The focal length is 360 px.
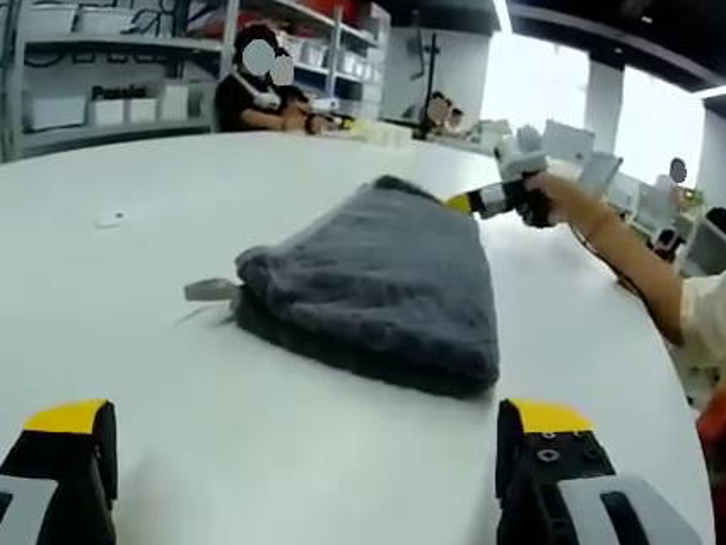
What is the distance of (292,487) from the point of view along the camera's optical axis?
12.9 centimetres

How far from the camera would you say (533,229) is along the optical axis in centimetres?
57.7

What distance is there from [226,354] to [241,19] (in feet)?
11.896

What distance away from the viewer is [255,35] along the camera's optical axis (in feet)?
4.791

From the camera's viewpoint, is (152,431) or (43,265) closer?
(152,431)

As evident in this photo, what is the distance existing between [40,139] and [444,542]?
7.383 feet

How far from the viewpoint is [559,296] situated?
34.6 cm

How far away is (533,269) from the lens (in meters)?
0.404

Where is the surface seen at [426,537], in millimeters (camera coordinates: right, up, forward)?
(30, -106, 116)

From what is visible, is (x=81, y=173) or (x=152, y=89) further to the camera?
(x=152, y=89)

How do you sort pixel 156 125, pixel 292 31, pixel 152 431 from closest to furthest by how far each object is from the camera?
pixel 152 431 < pixel 156 125 < pixel 292 31

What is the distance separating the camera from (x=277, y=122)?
1420 mm

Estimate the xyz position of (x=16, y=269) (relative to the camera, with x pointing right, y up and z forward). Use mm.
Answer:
(-290, -3, 202)

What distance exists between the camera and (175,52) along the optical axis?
2.187 metres

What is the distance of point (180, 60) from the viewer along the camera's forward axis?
232.5 centimetres

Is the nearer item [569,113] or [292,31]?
[292,31]

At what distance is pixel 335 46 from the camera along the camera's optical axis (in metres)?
3.202

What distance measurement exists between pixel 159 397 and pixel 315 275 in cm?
12.1

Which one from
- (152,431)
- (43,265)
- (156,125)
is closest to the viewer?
(152,431)

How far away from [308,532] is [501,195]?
18.26 inches

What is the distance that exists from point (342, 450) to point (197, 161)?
0.690 meters

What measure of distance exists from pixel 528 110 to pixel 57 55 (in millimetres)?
5977

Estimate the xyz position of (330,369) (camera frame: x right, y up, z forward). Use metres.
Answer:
(-0.017, -0.055, 0.201)
